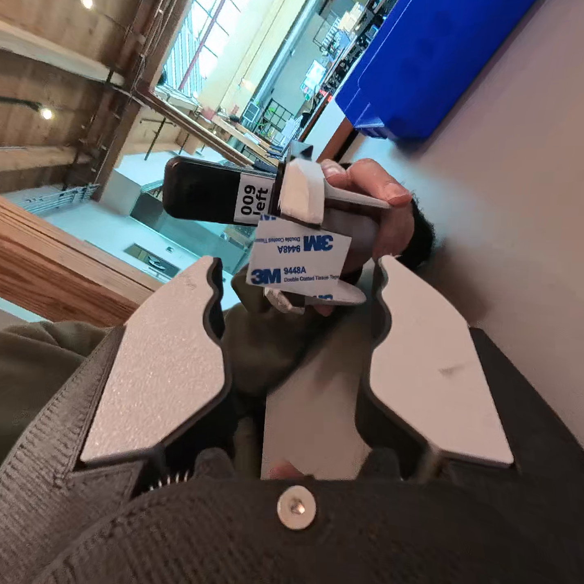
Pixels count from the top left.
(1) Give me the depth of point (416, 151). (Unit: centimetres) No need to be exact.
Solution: 38 cm
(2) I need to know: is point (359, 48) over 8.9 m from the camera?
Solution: no
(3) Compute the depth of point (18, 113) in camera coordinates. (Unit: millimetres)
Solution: 3583 mm
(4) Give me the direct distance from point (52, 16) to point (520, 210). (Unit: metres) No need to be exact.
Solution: 4.83 m
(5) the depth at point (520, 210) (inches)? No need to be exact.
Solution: 7 in
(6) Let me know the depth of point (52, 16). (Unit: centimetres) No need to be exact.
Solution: 324 cm
